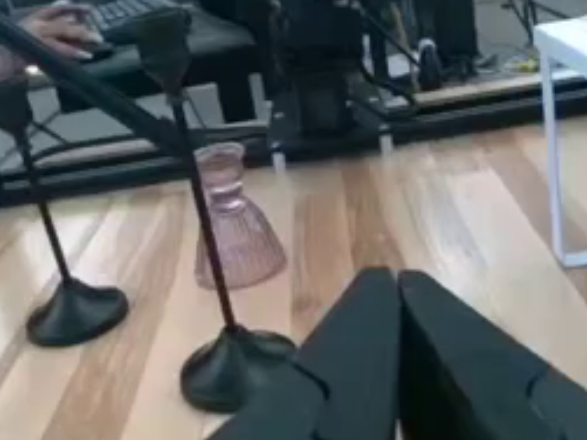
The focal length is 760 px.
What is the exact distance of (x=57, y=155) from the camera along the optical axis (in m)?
0.90

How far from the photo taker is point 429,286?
0.10 meters

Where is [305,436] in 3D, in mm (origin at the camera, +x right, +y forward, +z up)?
(1, 62, -17)

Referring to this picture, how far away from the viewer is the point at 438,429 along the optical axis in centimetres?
7.8

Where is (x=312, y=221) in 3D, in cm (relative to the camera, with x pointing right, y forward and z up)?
(1.6, 62.7, 0.0)

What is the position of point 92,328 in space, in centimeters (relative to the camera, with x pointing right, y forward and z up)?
(-13.2, 51.4, -7.1)

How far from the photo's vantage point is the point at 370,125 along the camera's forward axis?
765mm

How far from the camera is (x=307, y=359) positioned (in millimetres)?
77

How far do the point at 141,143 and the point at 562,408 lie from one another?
82.3cm

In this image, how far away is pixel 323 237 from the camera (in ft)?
1.95

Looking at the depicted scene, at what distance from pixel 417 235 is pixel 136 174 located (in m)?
0.34

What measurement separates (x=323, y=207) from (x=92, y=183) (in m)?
0.28

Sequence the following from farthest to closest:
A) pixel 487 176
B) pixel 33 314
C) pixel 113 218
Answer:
1. pixel 113 218
2. pixel 487 176
3. pixel 33 314

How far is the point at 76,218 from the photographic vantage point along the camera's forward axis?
0.73m

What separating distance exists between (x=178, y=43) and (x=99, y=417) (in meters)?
0.21

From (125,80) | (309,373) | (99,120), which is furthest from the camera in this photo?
(125,80)

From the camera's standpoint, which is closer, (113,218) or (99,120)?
(113,218)

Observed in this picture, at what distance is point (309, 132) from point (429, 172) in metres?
0.14

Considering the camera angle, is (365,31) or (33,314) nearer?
(33,314)

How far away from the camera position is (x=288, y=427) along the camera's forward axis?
6.4cm

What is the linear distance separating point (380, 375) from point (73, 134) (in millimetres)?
920

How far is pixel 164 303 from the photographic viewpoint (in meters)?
0.54

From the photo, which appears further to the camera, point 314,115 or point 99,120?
point 99,120
